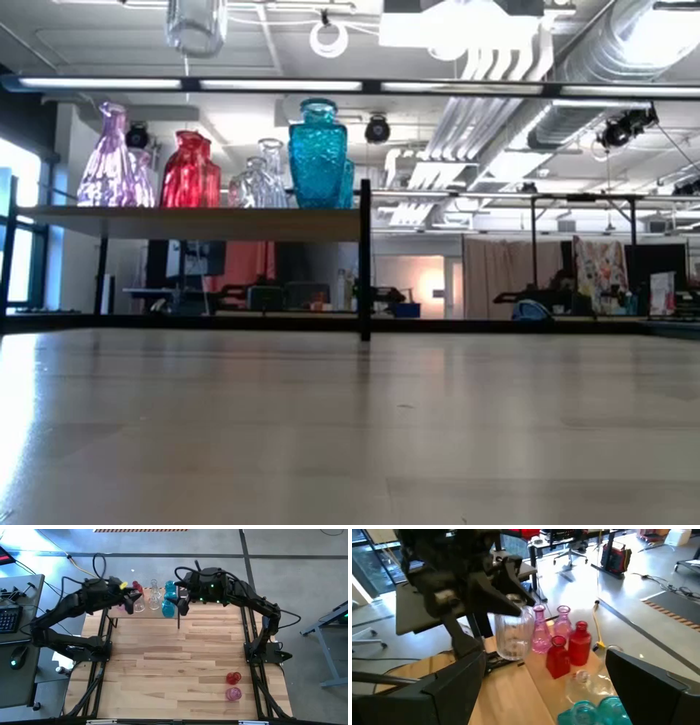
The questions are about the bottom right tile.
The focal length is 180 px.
The spot at pixel column 510, row 702 — depth? Answer in a sentence.
Relative to the camera, the spot at pixel column 510, row 702 sits at a depth of 58 cm.
distance from camera to the shelf at column 554, row 692? Answer in a sentence.
The camera is separated from the shelf at column 554, row 692 by 44 cm.
Find the real distance, not the image one, between the shelf at column 554, row 692 and the spot at pixel column 371, row 656. Answer in a sentence.
The Euclidean distance from the shelf at column 554, row 692 to the spot at pixel column 371, row 656 measures 239 cm.
Is it more than 720 cm from the camera to the spot at pixel column 644, row 555? (Y/N)
N
Between the spot at pixel column 476, row 713 and the spot at pixel column 486, row 680, which is nearer the lens? Answer in a sentence.
Between the spot at pixel column 486, row 680 and the spot at pixel column 476, row 713, the one closer to the camera is the spot at pixel column 476, row 713.
